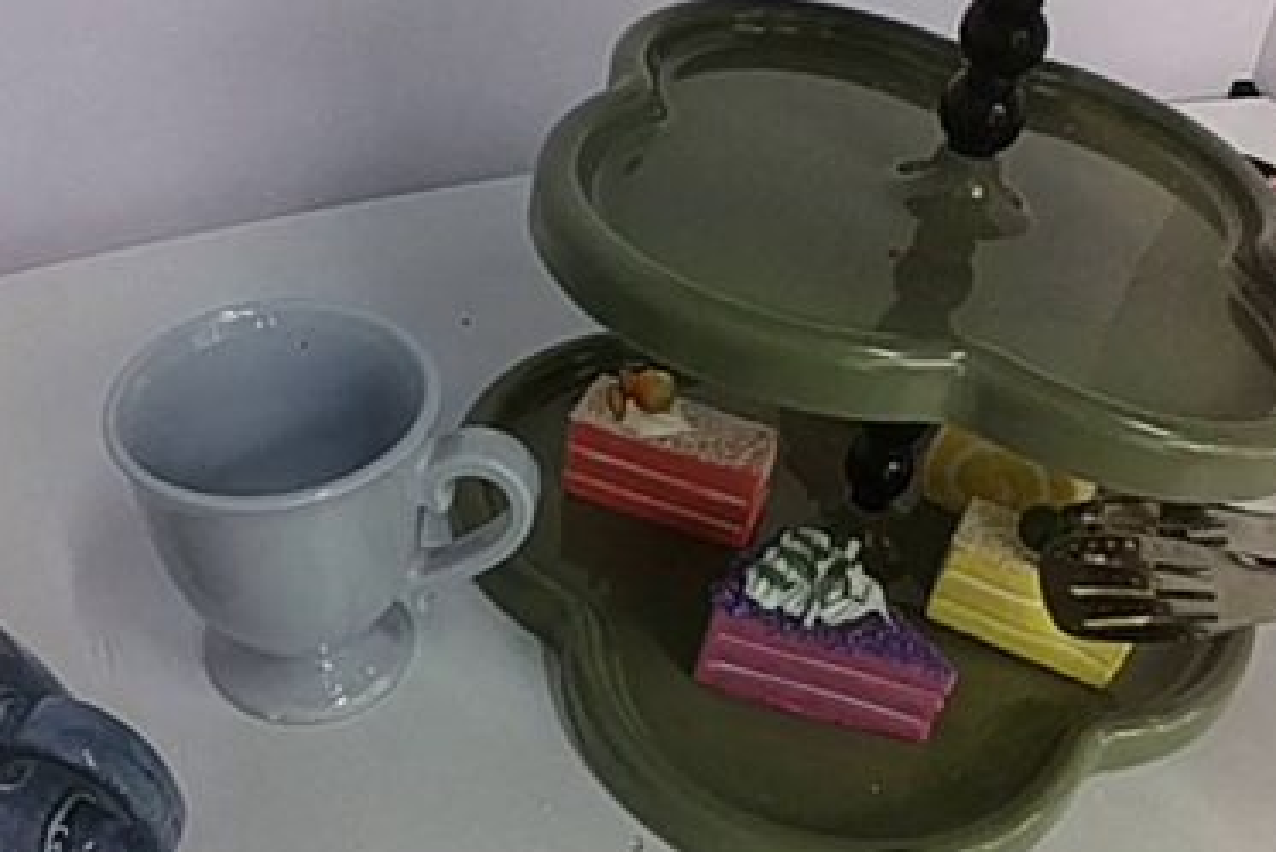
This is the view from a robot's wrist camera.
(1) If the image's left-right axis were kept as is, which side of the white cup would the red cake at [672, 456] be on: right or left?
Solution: Right.
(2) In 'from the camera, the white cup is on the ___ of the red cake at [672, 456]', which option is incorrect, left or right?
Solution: Right.
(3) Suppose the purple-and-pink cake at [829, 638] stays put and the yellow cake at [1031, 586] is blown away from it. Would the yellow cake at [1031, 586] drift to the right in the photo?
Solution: Yes.
